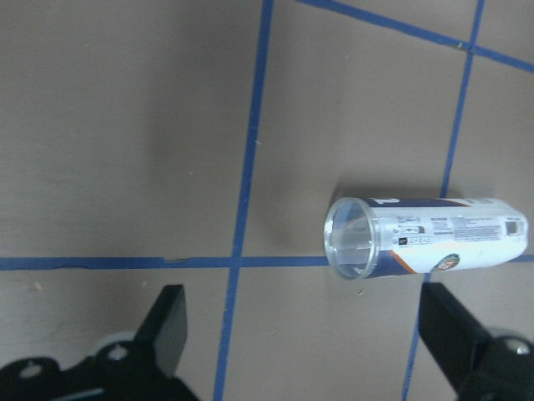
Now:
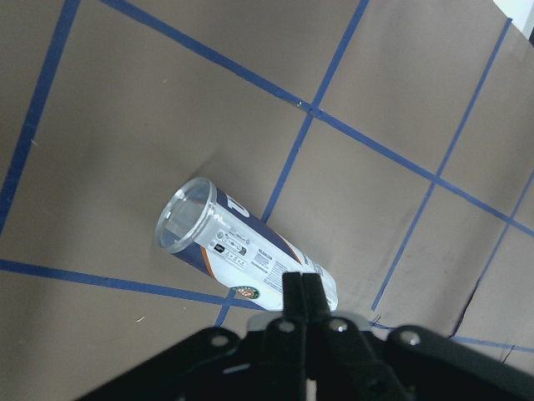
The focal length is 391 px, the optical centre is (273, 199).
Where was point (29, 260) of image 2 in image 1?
[272, 253]
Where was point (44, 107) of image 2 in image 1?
[260, 107]
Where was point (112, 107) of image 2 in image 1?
[310, 93]
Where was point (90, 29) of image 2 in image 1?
[282, 26]
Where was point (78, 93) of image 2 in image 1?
[283, 88]
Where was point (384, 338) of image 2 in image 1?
on the gripper
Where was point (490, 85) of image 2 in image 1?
out of view
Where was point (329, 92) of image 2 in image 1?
[483, 25]
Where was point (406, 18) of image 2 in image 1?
out of view
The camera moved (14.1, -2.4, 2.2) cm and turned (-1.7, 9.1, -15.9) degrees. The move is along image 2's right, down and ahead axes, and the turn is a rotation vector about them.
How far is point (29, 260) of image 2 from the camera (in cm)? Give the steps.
Same point in image 1: (272, 253)
Lens distortion: small
Without the rotation = (272, 253) rotated by (1.7, -9.1, 15.9) degrees = (197, 231)
Disparity in x = 197 - 29 = 168 px
Pixels from centre = 197 - 273 = -76 px
Depth = (focal length × move right - pixels from centre × move ahead) / disparity = (391 × 14.1 - (-76) × 2.2) / 168 = (5513.1 - (-167.2)) / 168 = 5680.3 / 168 = 33.8 cm
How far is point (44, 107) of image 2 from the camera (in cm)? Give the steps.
Same point in image 1: (260, 107)
Lens distortion: small
Without the rotation = (260, 107) rotated by (1.7, -9.1, 15.9) degrees = (226, 85)
Disparity in x = 226 - 44 = 182 px
Pixels from centre = 226 - 273 = -47 px
Depth = (focal length × move right - pixels from centre × move ahead) / disparity = (391 × 14.1 - (-47) × 2.2) / 182 = (5513.1 - (-103.4)) / 182 = 5616.5 / 182 = 30.9 cm
